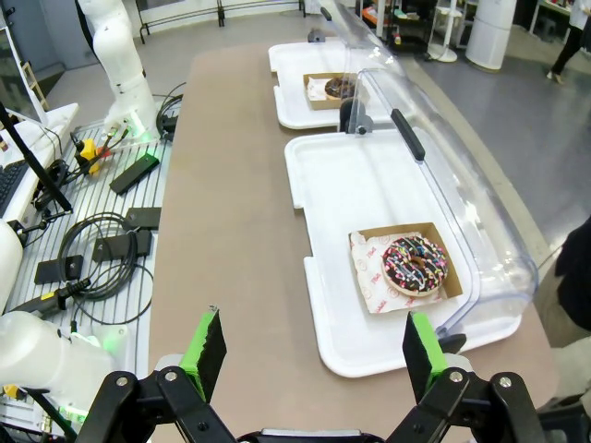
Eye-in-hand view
far object the spot at pixel <490, 250> vs the spot at pixel <190, 208> = The spot at pixel <190, 208>.
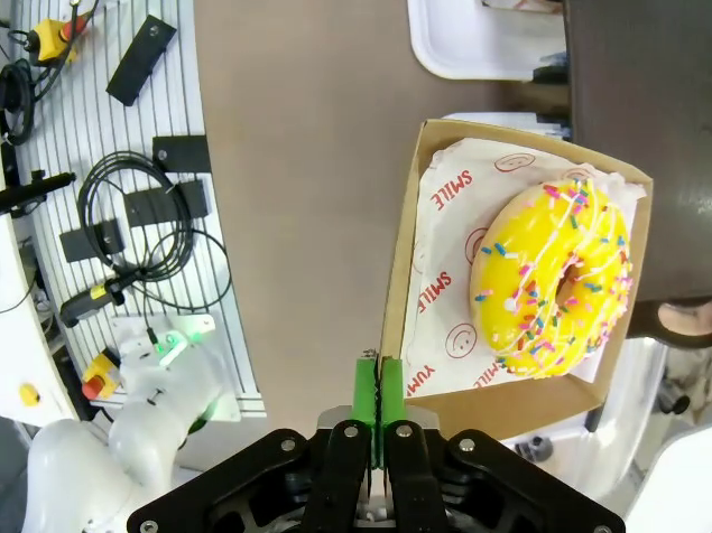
far object the spot at pixel <70, 328> vs the spot at pixel <672, 390> = The spot at pixel <672, 390>.
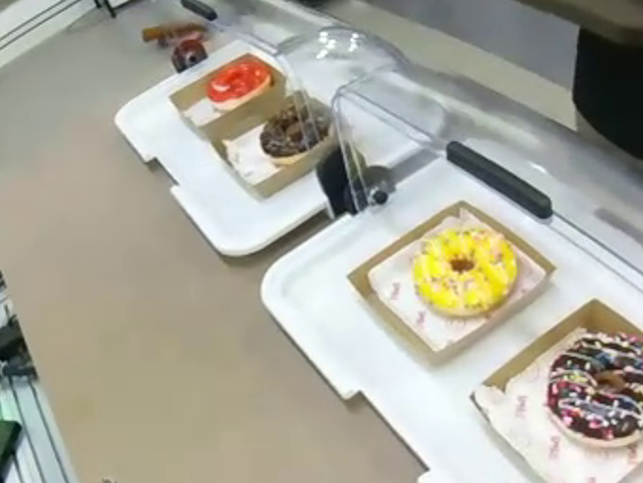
far object the spot at pixel <187, 323> vs the spot at pixel <119, 197> = The spot at pixel <119, 197>.
